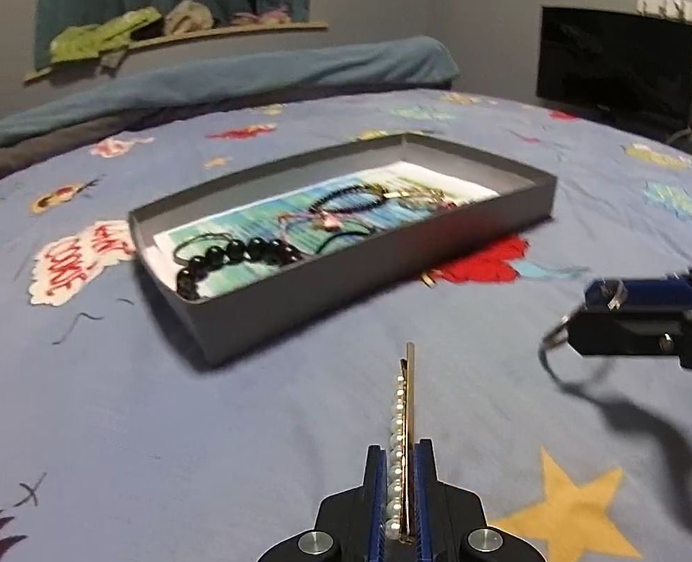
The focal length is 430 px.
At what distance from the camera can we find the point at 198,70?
1.04 m

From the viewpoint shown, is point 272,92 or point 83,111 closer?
point 83,111

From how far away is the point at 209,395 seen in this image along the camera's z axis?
17.8 centimetres

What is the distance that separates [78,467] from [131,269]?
0.563 feet

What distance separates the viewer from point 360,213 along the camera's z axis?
13.50 inches

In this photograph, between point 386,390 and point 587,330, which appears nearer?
point 587,330

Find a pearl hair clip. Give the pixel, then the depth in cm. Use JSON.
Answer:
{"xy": [404, 422], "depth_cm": 13.2}

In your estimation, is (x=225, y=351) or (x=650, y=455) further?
(x=225, y=351)

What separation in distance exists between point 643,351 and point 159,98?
3.803ft

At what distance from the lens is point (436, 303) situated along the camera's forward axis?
22.4 cm

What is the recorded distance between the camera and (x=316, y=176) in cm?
40.7

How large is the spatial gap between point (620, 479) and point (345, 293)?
159 millimetres

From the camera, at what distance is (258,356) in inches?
7.83

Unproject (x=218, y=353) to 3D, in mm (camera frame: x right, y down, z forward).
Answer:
(-60, 32, 196)

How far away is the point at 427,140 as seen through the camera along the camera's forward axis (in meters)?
0.43

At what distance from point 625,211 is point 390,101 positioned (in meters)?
0.77

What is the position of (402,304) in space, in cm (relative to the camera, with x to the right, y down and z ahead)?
(3.0, 1.2, 22.7)

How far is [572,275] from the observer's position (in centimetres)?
24.0
